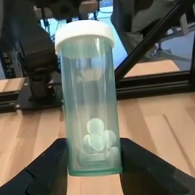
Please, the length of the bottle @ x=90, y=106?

2.6 in

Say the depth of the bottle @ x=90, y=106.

4.0 in

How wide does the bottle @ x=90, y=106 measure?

0.9 in

